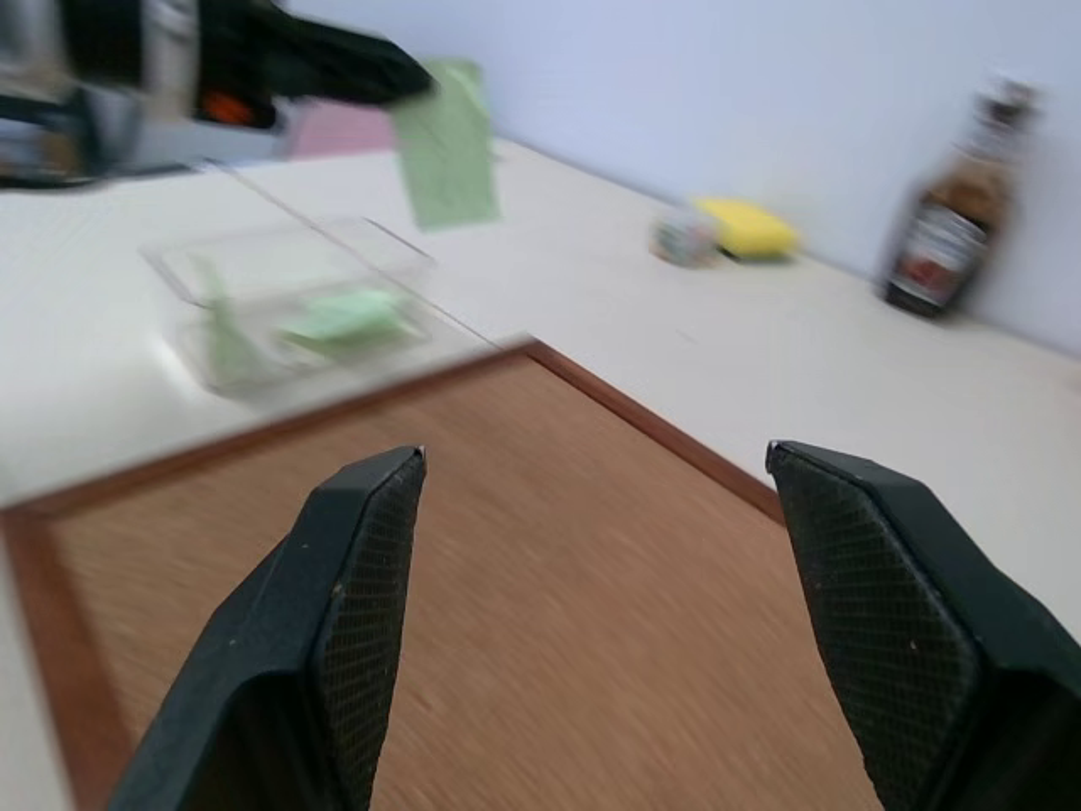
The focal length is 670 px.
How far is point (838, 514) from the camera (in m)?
0.081
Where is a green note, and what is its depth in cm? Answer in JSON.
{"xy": [445, 125], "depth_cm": 31.0}
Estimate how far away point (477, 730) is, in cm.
21.6
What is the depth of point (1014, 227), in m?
0.576
